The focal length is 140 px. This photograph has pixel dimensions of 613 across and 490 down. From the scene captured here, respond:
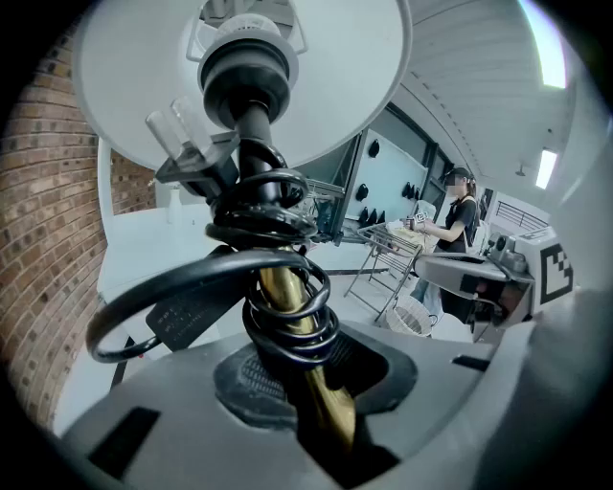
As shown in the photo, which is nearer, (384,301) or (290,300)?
(290,300)

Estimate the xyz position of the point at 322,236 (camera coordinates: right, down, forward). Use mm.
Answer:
(192, -143, 1974)

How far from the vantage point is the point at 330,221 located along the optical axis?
2.072 meters

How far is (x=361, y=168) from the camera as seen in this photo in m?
1.758

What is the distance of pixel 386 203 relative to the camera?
2.150 metres

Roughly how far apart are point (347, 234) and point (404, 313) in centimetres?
131.4

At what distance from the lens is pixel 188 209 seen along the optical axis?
0.793 meters

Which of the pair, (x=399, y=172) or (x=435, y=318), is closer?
(x=435, y=318)

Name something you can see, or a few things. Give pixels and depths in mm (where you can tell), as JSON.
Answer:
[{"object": "shade", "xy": [315, 86]}, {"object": "stem", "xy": [286, 297], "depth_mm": 63}]

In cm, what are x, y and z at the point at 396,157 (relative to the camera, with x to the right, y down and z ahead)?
(136.2, -140.1, 183.5)

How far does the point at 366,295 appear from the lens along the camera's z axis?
1.679m

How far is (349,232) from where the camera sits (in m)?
2.119

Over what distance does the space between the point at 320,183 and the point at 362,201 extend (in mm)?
732

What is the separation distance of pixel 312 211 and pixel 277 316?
6.675 feet

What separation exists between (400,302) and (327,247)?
3.494ft

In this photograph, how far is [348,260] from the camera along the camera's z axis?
202.8 centimetres

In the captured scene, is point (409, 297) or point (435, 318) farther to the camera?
point (409, 297)

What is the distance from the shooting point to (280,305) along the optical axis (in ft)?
0.206
